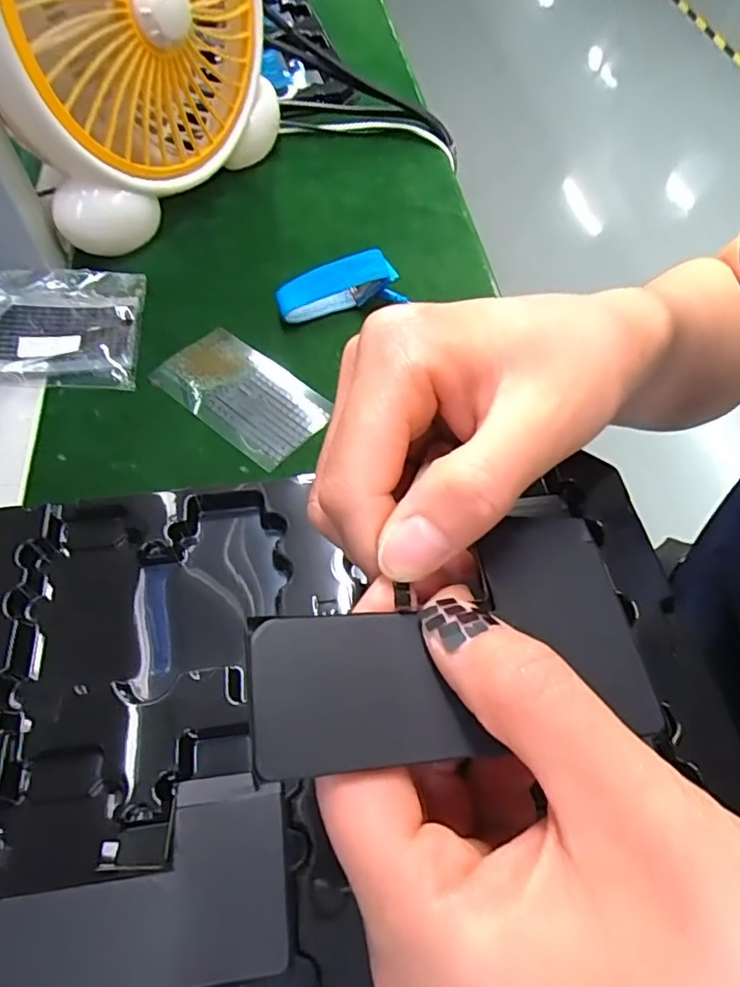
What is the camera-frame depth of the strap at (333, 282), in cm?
37.1
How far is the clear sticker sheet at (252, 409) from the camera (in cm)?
34.9
